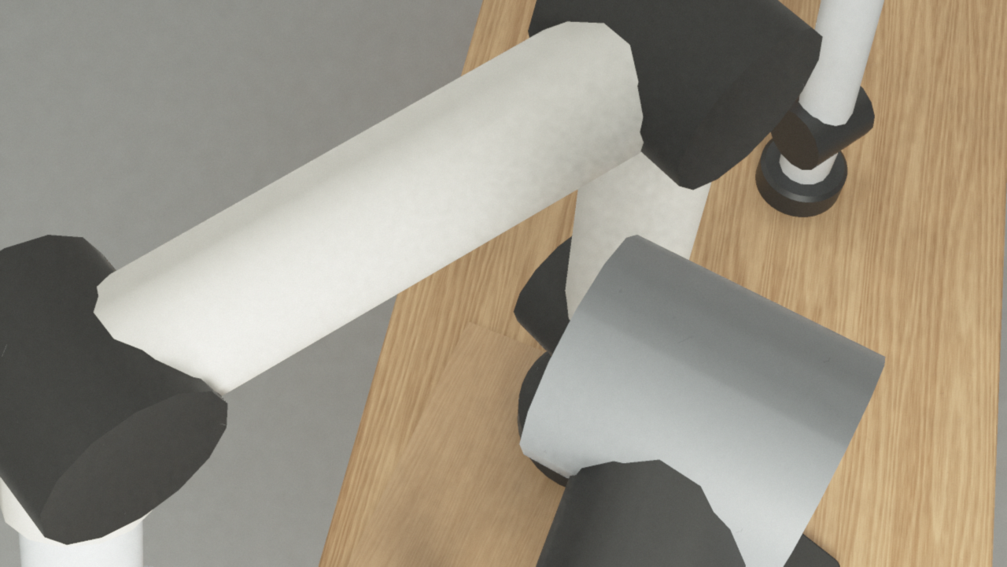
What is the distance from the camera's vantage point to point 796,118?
114.4 centimetres

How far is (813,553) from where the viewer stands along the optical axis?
3.547 feet

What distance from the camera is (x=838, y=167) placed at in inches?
48.55

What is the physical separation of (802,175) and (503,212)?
0.632m

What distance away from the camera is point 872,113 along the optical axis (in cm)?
116.1

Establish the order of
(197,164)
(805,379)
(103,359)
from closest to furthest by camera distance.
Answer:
(805,379) → (103,359) → (197,164)

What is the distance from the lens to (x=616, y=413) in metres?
0.466

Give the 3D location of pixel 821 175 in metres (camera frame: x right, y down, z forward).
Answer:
(0.298, -0.101, 1.214)

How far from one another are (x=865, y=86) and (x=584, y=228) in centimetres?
62.1

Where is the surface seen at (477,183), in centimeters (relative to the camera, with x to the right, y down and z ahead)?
(-1.3, -4.9, 63.4)

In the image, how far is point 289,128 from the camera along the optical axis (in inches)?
89.68

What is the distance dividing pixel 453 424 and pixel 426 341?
0.280 feet

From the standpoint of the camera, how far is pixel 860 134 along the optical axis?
116.7cm

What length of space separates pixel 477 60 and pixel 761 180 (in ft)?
1.032

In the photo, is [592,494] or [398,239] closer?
[592,494]

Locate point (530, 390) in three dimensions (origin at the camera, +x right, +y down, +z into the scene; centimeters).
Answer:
(2.3, 9.2, 111.5)

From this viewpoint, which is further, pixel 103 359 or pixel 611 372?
pixel 103 359

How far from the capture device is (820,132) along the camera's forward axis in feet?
3.736

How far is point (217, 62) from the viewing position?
2344mm

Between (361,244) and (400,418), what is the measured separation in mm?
533

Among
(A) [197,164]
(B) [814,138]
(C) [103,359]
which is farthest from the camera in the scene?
(A) [197,164]

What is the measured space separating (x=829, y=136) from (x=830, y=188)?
90 millimetres

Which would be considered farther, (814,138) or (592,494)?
(814,138)
